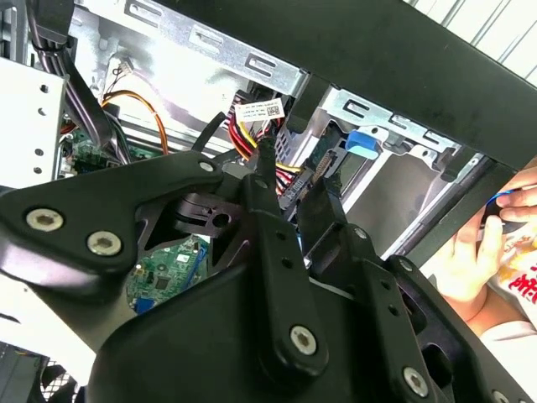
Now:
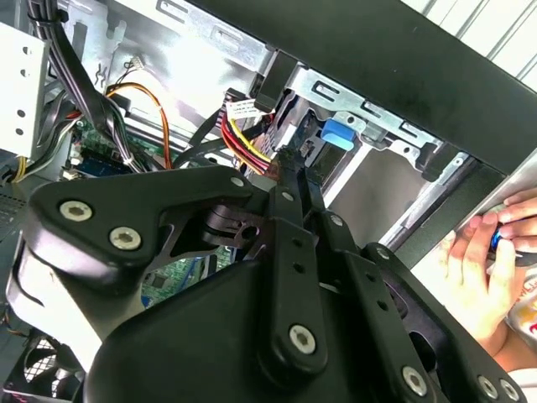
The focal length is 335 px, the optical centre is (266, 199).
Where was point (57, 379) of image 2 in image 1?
[75, 393]
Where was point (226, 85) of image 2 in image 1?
[219, 84]
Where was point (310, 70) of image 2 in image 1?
[342, 90]
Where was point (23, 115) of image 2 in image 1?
[41, 154]
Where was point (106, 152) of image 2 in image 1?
[99, 162]
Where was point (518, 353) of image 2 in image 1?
[498, 308]
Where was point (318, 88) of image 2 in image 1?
[349, 106]
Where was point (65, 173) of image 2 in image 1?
hidden
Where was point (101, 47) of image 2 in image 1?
[94, 59]
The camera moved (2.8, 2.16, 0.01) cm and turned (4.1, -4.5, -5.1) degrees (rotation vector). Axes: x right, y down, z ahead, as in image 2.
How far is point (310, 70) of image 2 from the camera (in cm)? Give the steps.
In image 1: (342, 90)
Lens distortion: small
Corrected for the turn = (342, 90) rotated by (-4.1, 4.5, 5.1) degrees = (377, 122)
Disparity in x = 377 − 310 = 67 px
Pixels from centre = 377 − 266 = 111 px
Depth = (focal length × move right − pixels from centre × move ahead) ÷ disparity = (335 × 2.8 − 111 × 0.01) ÷ 67 = (938 − 1.11) ÷ 67 = 936.89 ÷ 67 = 14.0 cm
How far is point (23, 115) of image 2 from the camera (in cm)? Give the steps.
In image 1: (41, 154)
Lens distortion: small
Corrected for the turn = (41, 154) rotated by (-4.1, 4.5, 5.1) degrees = (83, 162)
Disparity in x = 83 − 23 = 60 px
Pixels from centre = 83 − 266 = -183 px
Depth = (focal length × move right − pixels from centre × move ahead) ÷ disparity = (335 × 2.8 − (-183) × 0.01) ÷ 60 = (938 − (-1.83)) ÷ 60 = 939.83 ÷ 60 = 15.7 cm
